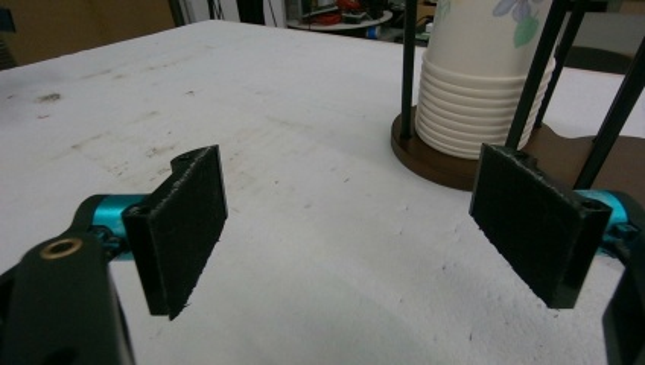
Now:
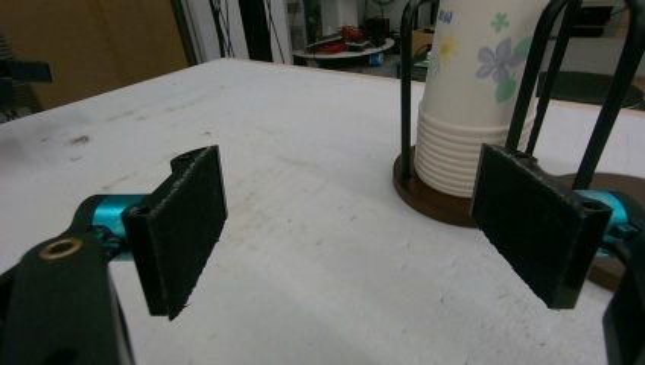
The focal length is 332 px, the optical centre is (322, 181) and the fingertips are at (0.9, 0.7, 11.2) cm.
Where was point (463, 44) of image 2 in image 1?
out of view
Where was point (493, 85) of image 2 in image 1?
[512, 26]
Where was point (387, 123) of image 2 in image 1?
[386, 85]
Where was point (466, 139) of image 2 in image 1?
[475, 90]
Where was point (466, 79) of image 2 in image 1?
[480, 18]
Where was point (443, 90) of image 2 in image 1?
[453, 32]
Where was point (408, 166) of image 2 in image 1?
[408, 127]
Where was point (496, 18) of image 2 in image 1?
out of view
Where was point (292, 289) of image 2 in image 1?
[277, 255]
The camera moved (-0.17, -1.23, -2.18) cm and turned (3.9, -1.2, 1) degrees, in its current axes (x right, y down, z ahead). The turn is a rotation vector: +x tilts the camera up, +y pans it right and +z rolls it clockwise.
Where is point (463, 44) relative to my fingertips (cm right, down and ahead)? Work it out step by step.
Same point in image 1: out of view, so can't triangulate
Estimated depth ~ 17.8 cm
Right of the camera = (x - centre x) * depth / focal length = (463 - 322) * 17.8 / 332 = 7.6 cm
Down from the camera = (y - centre y) * depth / focal length = (44 - 181) * 17.8 / 332 = -7.3 cm
From the fingertips = (right, down, depth) - fingertips = (7.6, -7.3, 17.8) - (0.9, 0.7, 11.2) = (6.7, -8.0, 6.6) cm
If I closed now, would that point be between the fingertips? no
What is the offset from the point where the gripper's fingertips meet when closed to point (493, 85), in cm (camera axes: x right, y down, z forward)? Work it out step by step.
Same point in image 1: (512, 26)
Lens distortion: small
With the camera's turn undone = (512, 26) rotated by (-3.9, 1.2, -1) degrees = (513, 48)
Parallax in y = 48 - 85 = -37 px
Pixels from centre = 48 - 181 = -133 px
Depth = (focal length * move down - pixels from centre * move ahead) / parallax = (332 * (-1.23) - (-133) * (-2.18)) / (-37) = (-408.36 - 289.94) / (-37) = -698.3 / (-37) = 18.9 cm
Right of the camera = (x - centre x) * depth / focal length = (493 - 322) * 18.9 / 332 = 9.7 cm
Down from the camera = (y - centre y) * depth / focal length = (85 - 181) * 18.9 / 332 = -5.5 cm
From the fingertips = (right, down, depth) - fingertips = (9.7, -5.5, 18.9) - (0.9, 0.7, 11.2) = (8.8, -6.2, 7.7) cm
If I closed now, would that point be between the fingertips? no
